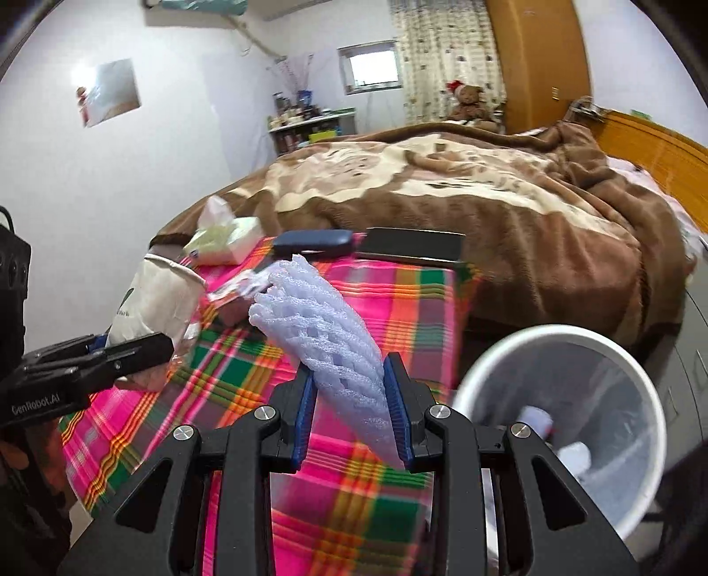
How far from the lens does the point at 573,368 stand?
0.213 metres

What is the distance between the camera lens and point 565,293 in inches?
16.81

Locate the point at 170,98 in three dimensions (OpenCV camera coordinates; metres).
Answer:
(-1.123, -1.247, 1.115)

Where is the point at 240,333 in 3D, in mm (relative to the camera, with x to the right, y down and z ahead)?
(-129, 48, 311)

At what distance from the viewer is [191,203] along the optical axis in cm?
151.5

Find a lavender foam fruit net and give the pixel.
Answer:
[319, 328]

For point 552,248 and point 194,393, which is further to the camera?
point 552,248

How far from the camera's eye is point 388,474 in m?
0.164

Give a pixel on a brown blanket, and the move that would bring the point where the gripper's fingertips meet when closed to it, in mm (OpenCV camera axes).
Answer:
[443, 177], offset (304, -407, 647)

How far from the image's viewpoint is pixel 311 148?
1.459m

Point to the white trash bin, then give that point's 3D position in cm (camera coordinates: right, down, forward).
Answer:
(522, 350), at (17.0, 5.4, 22.2)

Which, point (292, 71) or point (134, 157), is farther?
point (292, 71)

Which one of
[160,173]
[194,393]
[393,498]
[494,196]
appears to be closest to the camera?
[393,498]

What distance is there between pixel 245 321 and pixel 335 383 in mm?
265

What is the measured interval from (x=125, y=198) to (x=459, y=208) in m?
1.574

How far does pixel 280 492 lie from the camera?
0.532 ft

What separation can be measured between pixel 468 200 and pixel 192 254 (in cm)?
58.6

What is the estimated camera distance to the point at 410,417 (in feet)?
0.241

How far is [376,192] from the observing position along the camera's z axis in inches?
24.08

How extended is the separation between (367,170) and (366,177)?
0.131m
